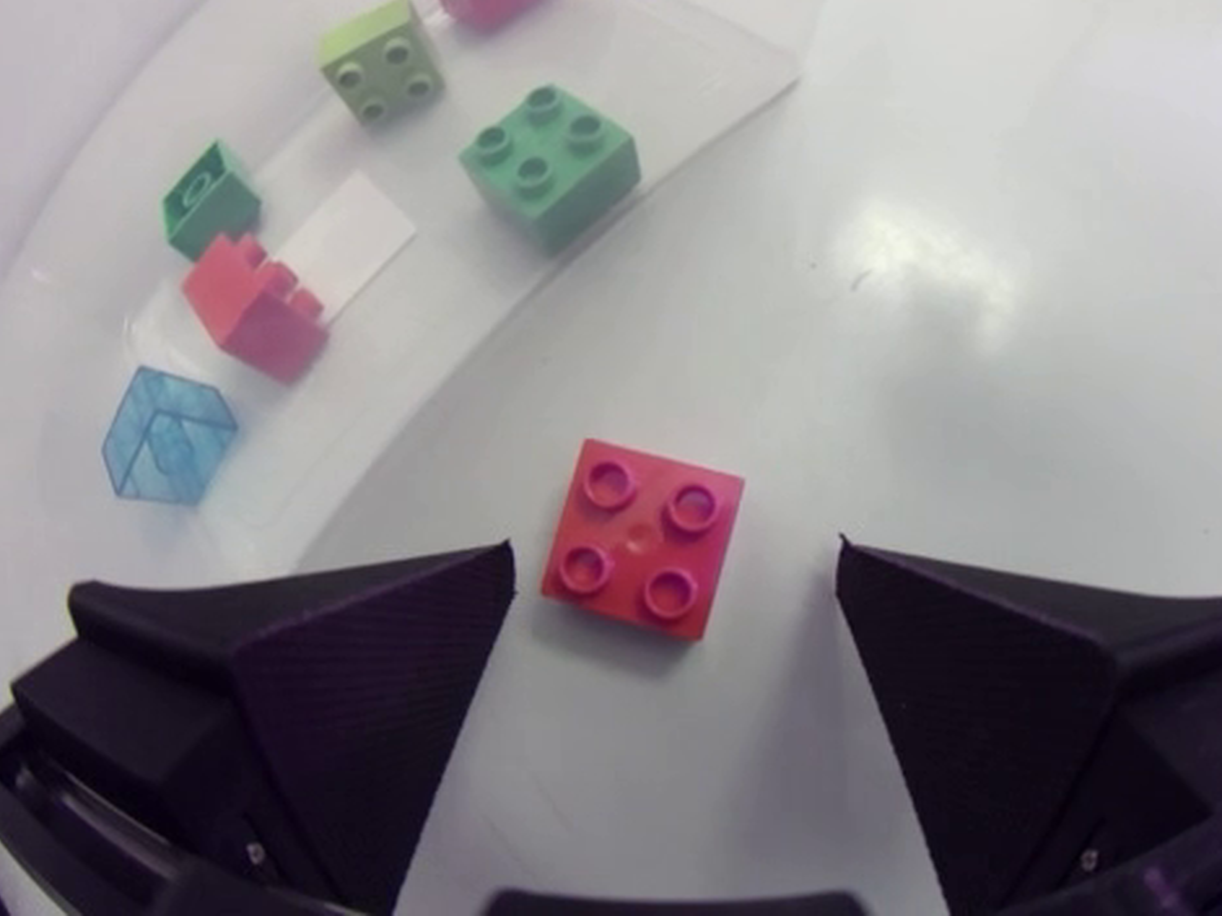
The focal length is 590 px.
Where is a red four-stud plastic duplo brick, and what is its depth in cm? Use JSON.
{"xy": [642, 535], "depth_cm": 10.7}
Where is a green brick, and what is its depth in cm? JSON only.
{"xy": [561, 188], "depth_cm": 13.1}
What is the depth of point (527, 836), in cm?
10.7
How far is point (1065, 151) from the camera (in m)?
0.14
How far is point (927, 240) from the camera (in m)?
0.14
